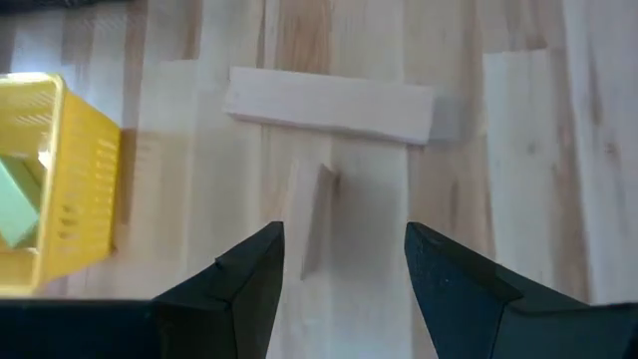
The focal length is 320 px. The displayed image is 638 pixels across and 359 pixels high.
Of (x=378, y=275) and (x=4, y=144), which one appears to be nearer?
(x=378, y=275)

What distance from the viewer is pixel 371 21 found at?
0.658ft

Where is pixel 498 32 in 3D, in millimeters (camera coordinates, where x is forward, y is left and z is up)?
(185, -103, 87)

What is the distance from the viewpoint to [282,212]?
0.194 m

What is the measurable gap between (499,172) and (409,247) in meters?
0.103

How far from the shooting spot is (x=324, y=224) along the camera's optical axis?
18.8 cm

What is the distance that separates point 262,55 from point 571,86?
182mm

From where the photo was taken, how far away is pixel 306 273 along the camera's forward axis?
0.612 ft

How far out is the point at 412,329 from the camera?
17.2cm

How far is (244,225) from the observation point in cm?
19.7

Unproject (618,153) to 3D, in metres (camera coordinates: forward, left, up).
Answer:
(0.165, -0.153, 0.015)

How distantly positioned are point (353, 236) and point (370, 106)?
0.074 metres

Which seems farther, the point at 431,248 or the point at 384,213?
the point at 384,213

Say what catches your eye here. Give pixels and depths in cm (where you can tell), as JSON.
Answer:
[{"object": "pale natural wood bar", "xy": [329, 105], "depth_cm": 18.5}, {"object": "yellow mesh bin", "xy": [60, 179]}]

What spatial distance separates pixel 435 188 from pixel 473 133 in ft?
0.125

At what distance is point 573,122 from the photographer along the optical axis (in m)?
0.171

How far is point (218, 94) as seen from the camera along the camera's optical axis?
21.3 centimetres

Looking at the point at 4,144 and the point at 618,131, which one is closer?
the point at 618,131
